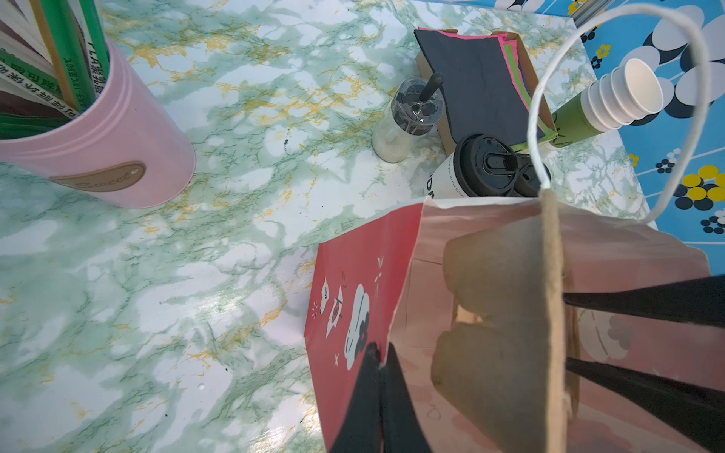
Query: Quick check: how far is the gift bag at pixel (353, 282) from the bench at pixel (235, 235)? (in metres) Number only.
Result: 0.228
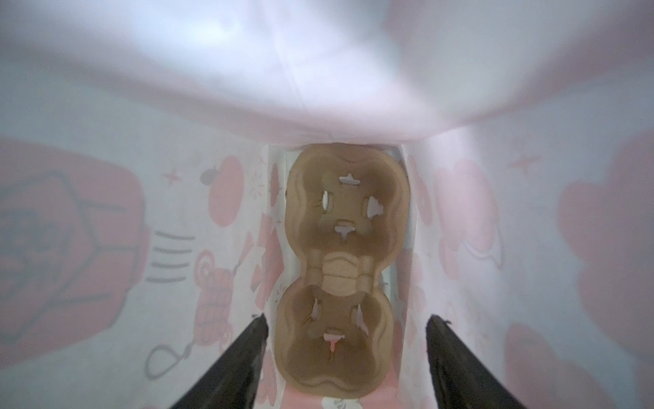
Query: Quick check: how far is pixel (440, 361) from pixel (428, 389)? (in metres) Number only.
Result: 0.090
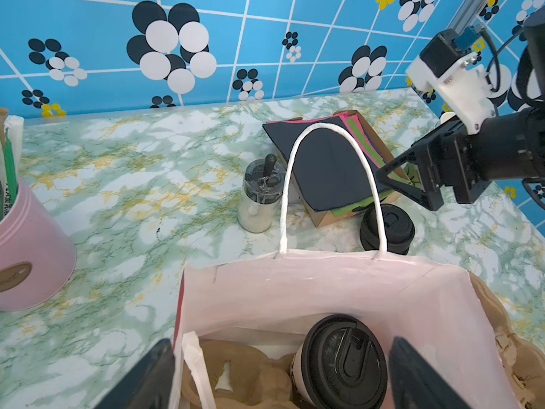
Query: Quick check: how far is pixel (488, 327) from the bag at pixel (339, 262)? (in metres) Number only.
Result: 0.106
